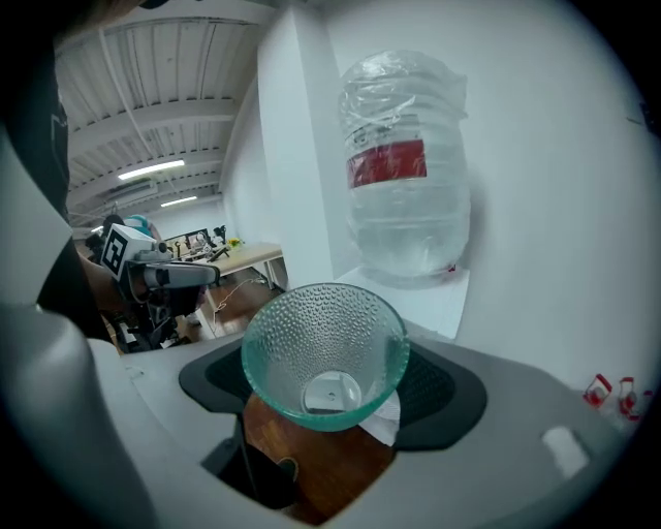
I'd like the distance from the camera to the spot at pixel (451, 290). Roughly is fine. About 0.28 m from the camera.
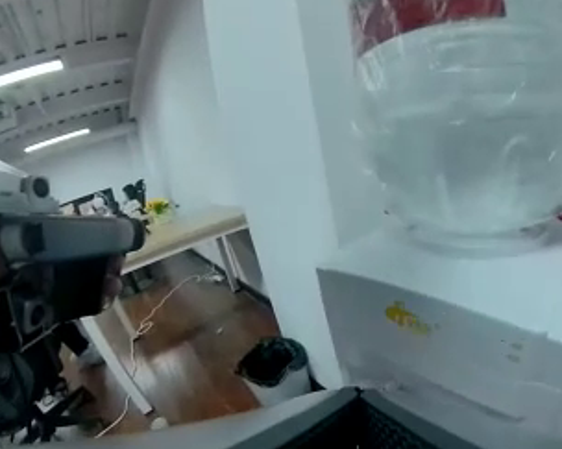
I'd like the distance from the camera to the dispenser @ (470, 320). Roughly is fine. About 0.18 m from the camera.
